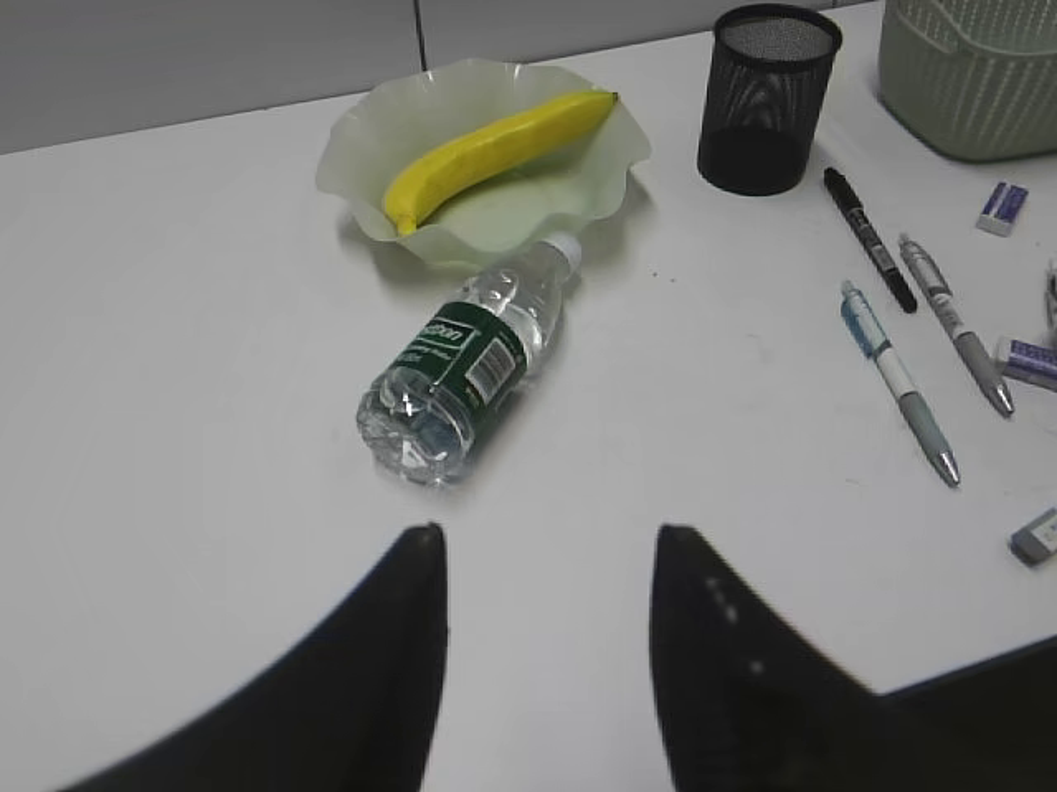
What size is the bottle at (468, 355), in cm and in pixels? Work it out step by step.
True size ≈ 16.6 cm
Opposite edges: (388, 470), (552, 236)
Apparent size = √((552 - 388)² + (470 - 236)²) = 286 px
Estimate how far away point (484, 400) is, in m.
0.397
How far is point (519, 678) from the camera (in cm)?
34.8
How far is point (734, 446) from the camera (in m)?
0.427
